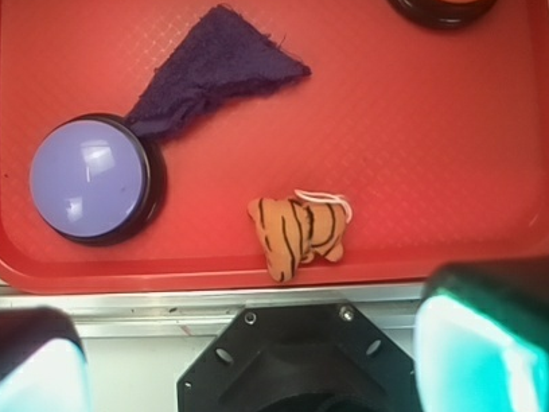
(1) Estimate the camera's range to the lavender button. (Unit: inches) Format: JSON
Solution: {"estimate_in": 10.2}
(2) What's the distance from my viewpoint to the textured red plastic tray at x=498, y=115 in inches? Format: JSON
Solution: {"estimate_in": 12.1}
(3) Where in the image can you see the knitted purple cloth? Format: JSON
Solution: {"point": [205, 81]}
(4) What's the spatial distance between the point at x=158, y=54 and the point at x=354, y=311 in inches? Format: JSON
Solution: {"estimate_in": 8.3}
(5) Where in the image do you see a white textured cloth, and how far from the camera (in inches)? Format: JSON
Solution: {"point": null, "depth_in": null}
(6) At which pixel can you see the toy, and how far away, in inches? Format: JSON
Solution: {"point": [299, 229], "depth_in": 10.3}
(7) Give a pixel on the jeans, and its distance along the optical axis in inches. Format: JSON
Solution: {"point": null, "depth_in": null}
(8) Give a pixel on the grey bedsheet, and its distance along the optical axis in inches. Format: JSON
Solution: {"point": null, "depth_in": null}
